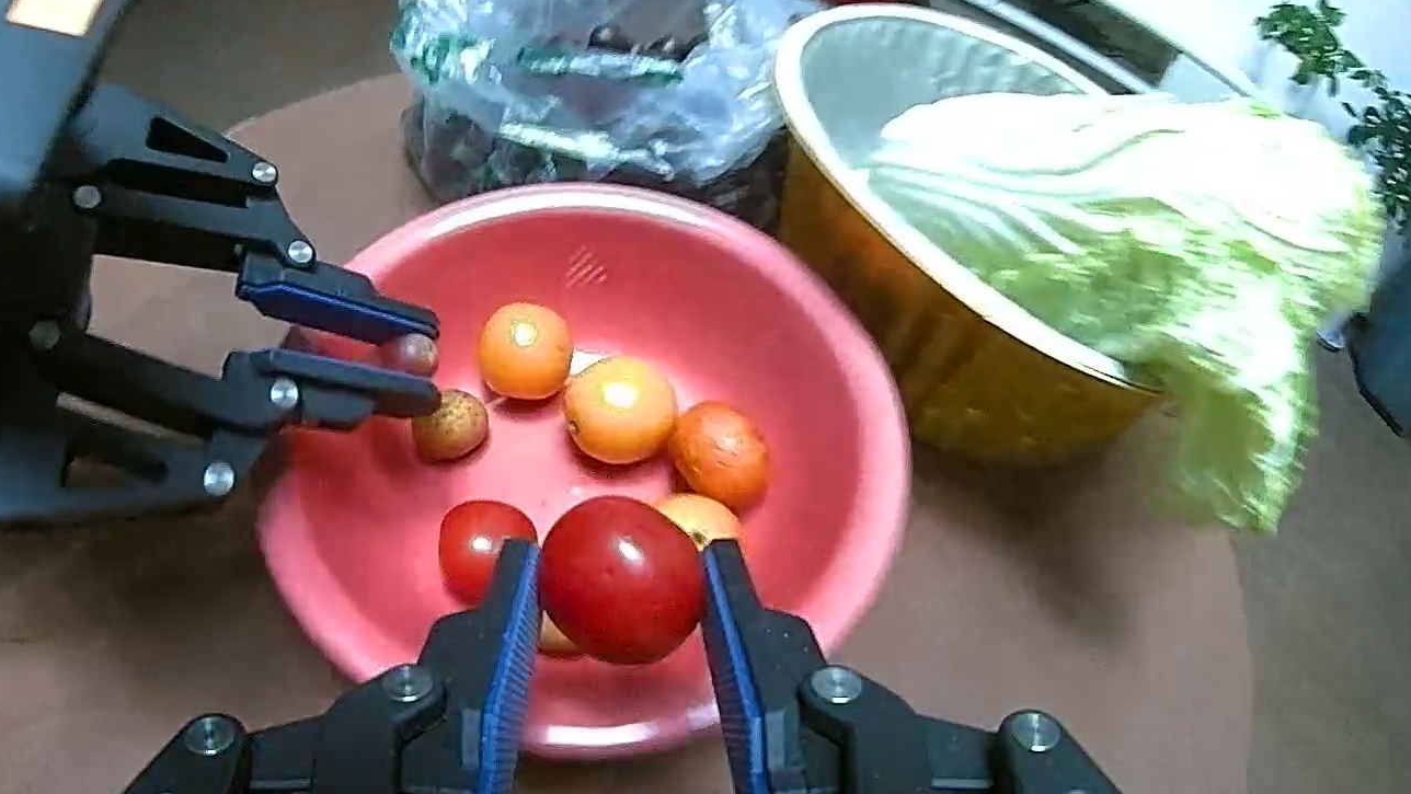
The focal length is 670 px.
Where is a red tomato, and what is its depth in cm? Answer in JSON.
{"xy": [618, 575], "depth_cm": 10.6}
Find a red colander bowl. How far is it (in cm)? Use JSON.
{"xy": [673, 284], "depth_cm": 26.1}
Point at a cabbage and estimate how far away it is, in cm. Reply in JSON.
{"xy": [1111, 254], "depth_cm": 16.3}
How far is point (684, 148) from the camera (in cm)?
26.7
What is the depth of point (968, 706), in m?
0.197
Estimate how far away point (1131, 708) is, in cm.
19.1
